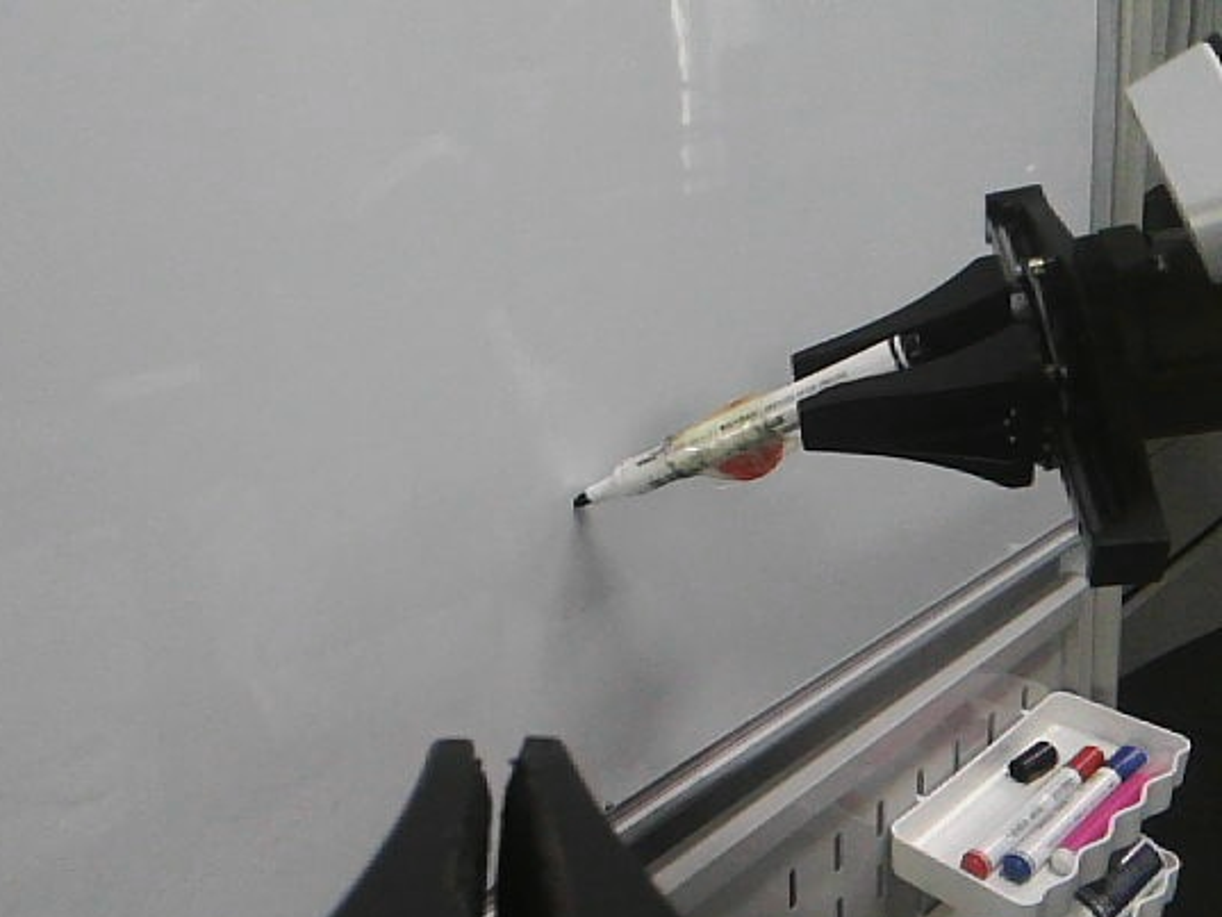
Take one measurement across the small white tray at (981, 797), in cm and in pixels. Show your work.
Real size ~ 9.5 cm
Edge pixels: (985, 751), (1103, 868)
Size in pixels = sqrt((1103 - 985)**2 + (868 - 751)**2) = 166 px
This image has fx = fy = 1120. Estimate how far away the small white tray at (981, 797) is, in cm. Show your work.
Depth = focal length * real size / size in pixels = 1120 * 9.5 / 166 = 64.1 cm
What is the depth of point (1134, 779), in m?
0.669
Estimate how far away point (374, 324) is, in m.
0.354
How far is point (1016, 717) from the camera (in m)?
0.722
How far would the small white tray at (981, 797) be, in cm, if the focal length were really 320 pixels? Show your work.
Depth = focal length * real size / size in pixels = 320 * 9.5 / 166 = 18.3 cm
